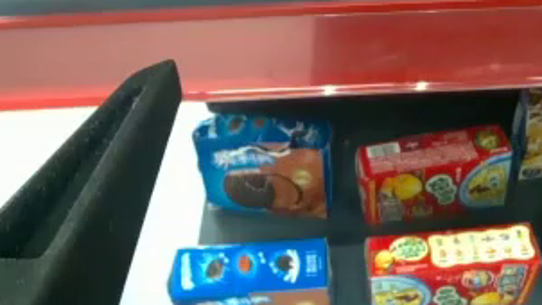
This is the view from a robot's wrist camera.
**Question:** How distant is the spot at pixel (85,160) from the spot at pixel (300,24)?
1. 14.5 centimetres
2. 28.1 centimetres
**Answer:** 1. 14.5 centimetres

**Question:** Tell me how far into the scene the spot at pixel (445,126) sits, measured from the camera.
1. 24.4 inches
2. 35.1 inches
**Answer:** 1. 24.4 inches

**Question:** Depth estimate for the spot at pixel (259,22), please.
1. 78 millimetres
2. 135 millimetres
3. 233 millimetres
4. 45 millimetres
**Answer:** 3. 233 millimetres

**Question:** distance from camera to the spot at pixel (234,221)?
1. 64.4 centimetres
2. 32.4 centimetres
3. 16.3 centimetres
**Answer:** 1. 64.4 centimetres

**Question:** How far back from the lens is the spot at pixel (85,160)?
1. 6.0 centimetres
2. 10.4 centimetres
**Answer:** 2. 10.4 centimetres

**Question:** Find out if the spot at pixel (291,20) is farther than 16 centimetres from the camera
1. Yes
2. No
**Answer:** 1. Yes

